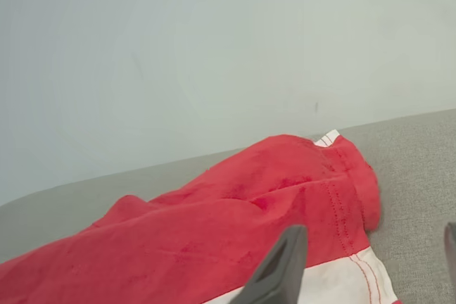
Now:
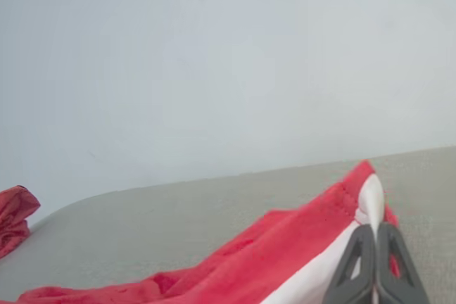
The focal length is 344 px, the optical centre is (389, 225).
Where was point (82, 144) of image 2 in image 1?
[12, 140]
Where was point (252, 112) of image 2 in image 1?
[202, 95]
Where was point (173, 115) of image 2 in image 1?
[115, 101]
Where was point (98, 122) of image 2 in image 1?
[30, 114]
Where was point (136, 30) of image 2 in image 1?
[72, 12]
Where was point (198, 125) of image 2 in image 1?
[143, 111]
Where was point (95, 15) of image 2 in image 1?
out of view
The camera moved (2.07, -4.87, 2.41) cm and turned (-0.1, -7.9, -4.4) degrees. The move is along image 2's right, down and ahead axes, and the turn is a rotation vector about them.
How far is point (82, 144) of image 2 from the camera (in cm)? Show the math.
Match in image 1: (12, 140)
Lens distortion: too large to triangulate
Estimated depth: about 71.4 cm
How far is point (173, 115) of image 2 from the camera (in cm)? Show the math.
Match in image 1: (115, 101)
Lens distortion: too large to triangulate
Estimated depth: about 63.7 cm
